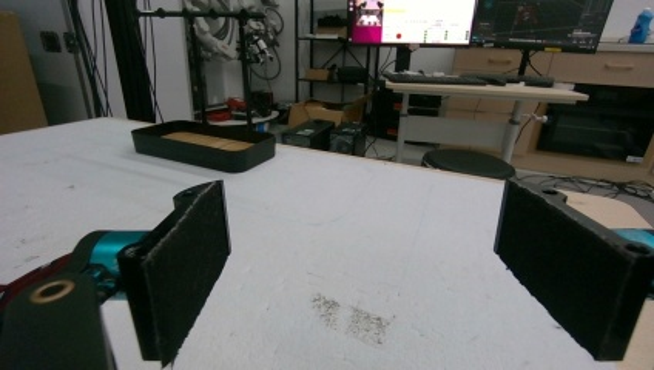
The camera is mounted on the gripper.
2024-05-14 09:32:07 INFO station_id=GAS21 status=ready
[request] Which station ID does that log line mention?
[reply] The station ID in the log line is GAS21.
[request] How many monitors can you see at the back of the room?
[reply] Two monitors
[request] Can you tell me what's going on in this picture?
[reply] A gripper's two black jaws are open over a scuffed white tabletop with a shallow tray on it, in a cluttered lab-like room with screens, shelves and cables behind.
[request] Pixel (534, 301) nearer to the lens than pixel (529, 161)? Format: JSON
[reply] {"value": true}
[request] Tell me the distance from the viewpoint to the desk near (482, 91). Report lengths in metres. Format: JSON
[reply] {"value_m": 1.35}
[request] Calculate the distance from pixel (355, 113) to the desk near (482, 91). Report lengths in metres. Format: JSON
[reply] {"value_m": 1.58}
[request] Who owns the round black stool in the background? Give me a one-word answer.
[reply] Unknown
